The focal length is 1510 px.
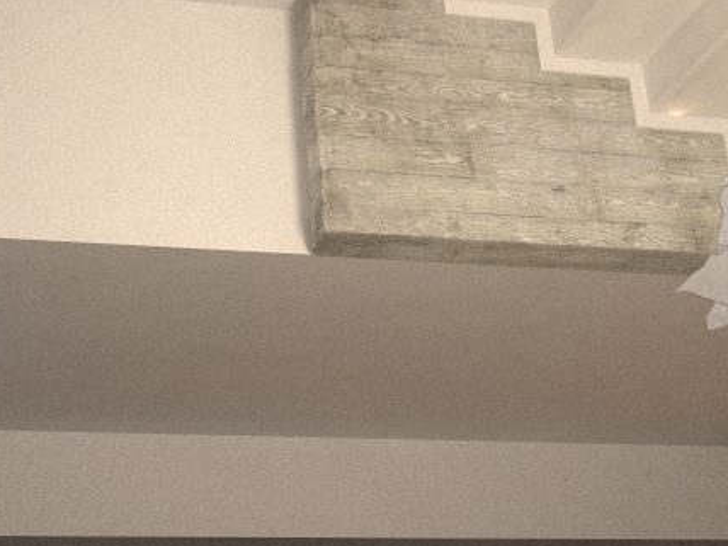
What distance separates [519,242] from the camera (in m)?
4.37

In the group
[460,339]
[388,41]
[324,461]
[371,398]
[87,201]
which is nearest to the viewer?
[87,201]

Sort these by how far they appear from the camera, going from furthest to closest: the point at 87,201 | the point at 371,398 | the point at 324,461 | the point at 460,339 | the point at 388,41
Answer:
the point at 324,461
the point at 371,398
the point at 460,339
the point at 388,41
the point at 87,201

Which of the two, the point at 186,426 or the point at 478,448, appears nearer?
the point at 186,426

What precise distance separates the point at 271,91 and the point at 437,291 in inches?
32.1

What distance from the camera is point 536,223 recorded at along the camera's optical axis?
14.5 ft

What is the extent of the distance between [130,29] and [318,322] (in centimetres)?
113

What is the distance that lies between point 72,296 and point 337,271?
811 mm

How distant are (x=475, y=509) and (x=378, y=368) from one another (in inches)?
45.8

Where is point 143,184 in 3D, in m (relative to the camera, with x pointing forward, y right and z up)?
(4.28, -0.63, 0.25)

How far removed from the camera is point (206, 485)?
235 inches

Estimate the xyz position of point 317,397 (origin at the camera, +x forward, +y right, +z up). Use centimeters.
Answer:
(566, -18, -46)

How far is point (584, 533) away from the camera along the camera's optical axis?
6.38 m

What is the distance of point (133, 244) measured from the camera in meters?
4.20

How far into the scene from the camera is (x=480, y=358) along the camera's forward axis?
536 cm

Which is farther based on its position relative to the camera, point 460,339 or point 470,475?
point 470,475

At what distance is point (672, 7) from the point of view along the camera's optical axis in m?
4.42

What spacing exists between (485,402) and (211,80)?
1.98 m

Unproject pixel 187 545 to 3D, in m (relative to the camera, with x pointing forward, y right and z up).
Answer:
(5.49, -0.64, -0.99)

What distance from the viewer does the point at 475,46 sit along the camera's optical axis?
4584mm

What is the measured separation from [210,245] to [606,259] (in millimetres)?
1191

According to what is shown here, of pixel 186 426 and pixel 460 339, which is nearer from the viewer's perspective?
pixel 460 339

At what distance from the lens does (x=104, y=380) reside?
5.30 meters
